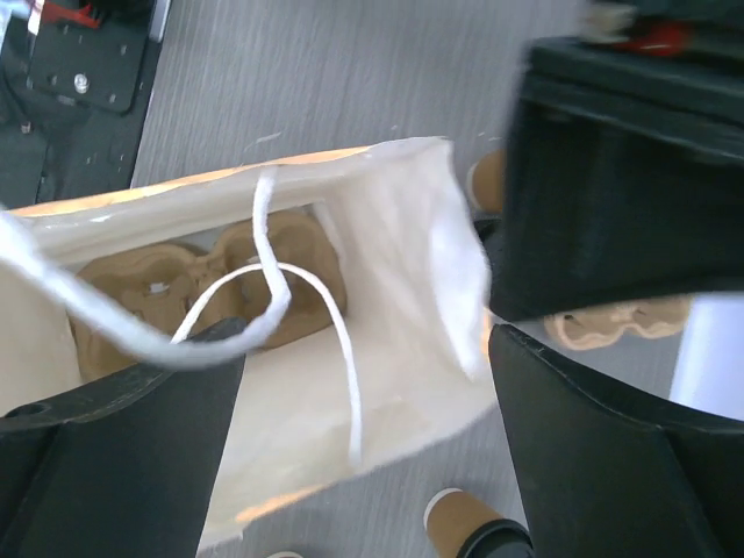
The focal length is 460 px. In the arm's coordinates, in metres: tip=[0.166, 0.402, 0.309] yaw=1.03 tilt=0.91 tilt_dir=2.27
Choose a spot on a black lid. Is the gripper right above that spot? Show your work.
Black lid: pixel (502, 537)
Spot straight below the gripper: (255, 289)
Offset right in the picture ≈ 0.209 m
Offset up in the picture ≈ -0.226 m
Picture right, in the arm's axes = (cos(yaw), sin(yaw)) = (cos(1.03), sin(1.03)) = (0.515, 0.857)
Picture up, in the arm's axes = (-sin(yaw), cos(yaw)) = (-0.857, 0.515)
Move = offset right · picture right + offset up · picture up = 0.209 · (0.515, 0.857) + (-0.226) · (-0.857, 0.515) = (0.301, 0.063) m
Target = tip + move = (0.166, 0.402) + (0.301, 0.063) = (0.467, 0.465) m
Distance to move = √(0.301² + 0.063²) = 0.308 m
Lined up (within 0.02 m)? 0.308 ≥ 0.02, so no
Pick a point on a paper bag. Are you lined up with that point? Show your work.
Paper bag: pixel (386, 202)
Spot straight below the gripper: (255, 289)
Offset right in the picture ≈ 0.044 m
Offset up in the picture ≈ 0.055 m
Picture right, in the arm's axes = (cos(yaw), sin(yaw)) = (cos(1.03), sin(1.03)) = (0.515, 0.857)
Picture up, in the arm's axes = (-sin(yaw), cos(yaw)) = (-0.857, 0.515)
Move = offset right · picture right + offset up · picture up = 0.044 · (0.515, 0.857) + 0.055 · (-0.857, 0.515) = (-0.024, 0.066) m
Target = tip + move = (0.166, 0.402) + (-0.024, 0.066) = (0.142, 0.468) m
Distance to move = √((-0.024)² + 0.066²) = 0.070 m
Lined up (within 0.02 m)? 0.070 ≥ 0.02, so no
